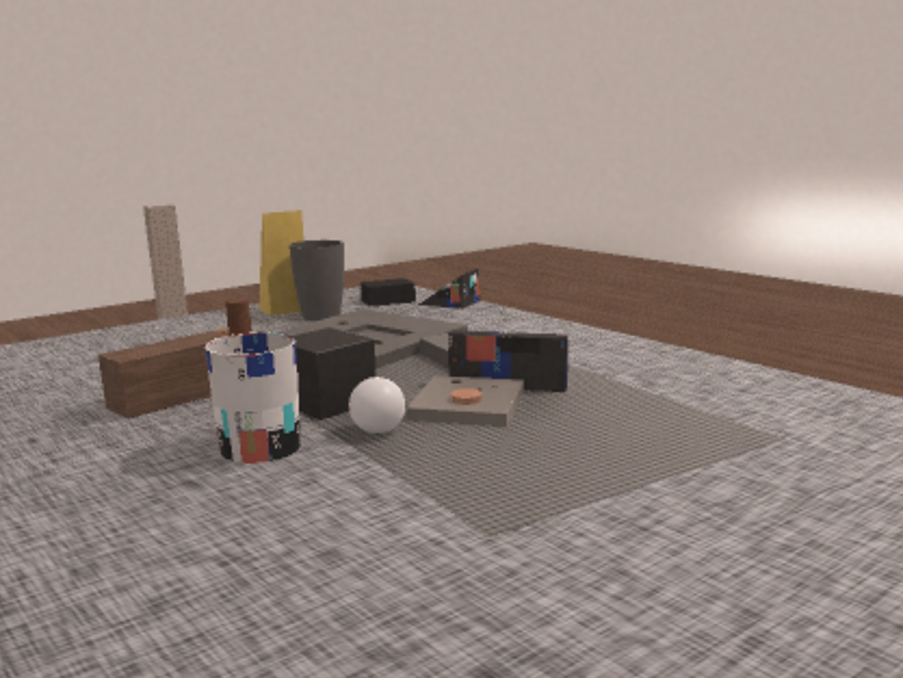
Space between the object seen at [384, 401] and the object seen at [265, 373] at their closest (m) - 0.051m
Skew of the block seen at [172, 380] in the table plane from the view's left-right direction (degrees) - 46 degrees
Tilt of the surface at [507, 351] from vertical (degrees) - 0 degrees
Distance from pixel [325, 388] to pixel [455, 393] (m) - 0.138m
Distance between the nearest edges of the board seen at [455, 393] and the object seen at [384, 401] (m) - 0.017m
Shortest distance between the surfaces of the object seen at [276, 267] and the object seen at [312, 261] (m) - 0.012m
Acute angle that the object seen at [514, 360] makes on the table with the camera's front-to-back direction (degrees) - 77 degrees
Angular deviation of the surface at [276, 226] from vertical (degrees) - 1 degree
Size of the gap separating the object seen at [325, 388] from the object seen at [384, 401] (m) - 0.044m
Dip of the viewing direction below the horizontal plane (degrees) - 14 degrees
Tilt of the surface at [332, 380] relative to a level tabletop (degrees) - 90 degrees
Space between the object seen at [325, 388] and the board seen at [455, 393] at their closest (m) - 0.049m
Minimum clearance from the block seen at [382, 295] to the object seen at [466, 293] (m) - 0.013m
